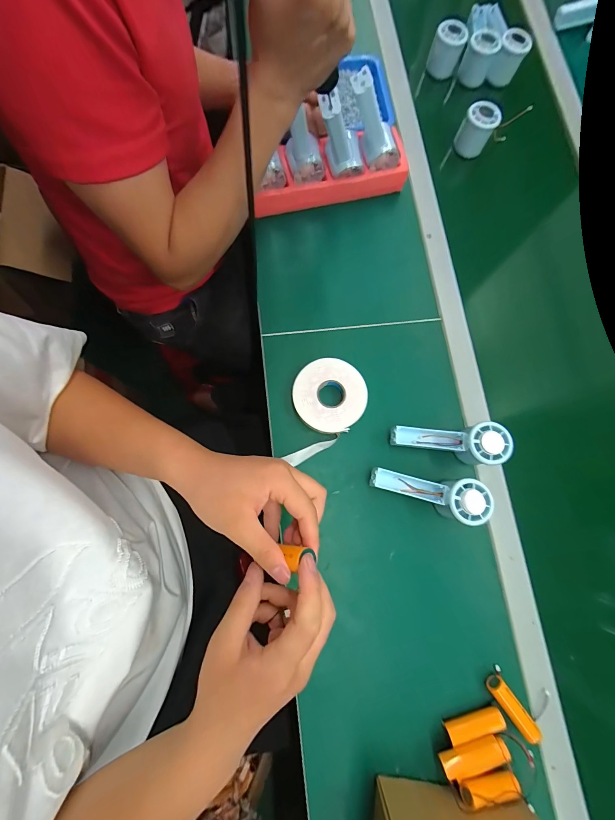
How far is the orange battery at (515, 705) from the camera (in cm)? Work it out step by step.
Endpoints: (488, 675), (539, 744)
Actual span ≈ 10.8 cm
Span in pixels = sqrt((539 - 488)^2 + (744 - 675)^2) = 86 px
Focal length ≈ 310 px
Depth = focal length * actual span / span in pixels = 310 * 10.8 / 86 = 38.9 cm
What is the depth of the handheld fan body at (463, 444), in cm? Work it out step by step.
Endpoints: (389, 443), (513, 443)
Actual span ≈ 17.7 cm
Span in pixels = 513 - 389 = 124 px
Depth = focal length * actual span / span in pixels = 310 * 17.7 / 124 = 44.2 cm
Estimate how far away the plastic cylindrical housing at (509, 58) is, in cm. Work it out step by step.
Endpoints: (522, 28), (498, 88)
Actual span ≈ 13.1 cm
Span in pixels = sqrt((522 - 498)^2 + (88 - 28)^2) = 65 px
Depth = focal length * actual span / span in pixels = 310 * 13.1 / 65 = 62.5 cm
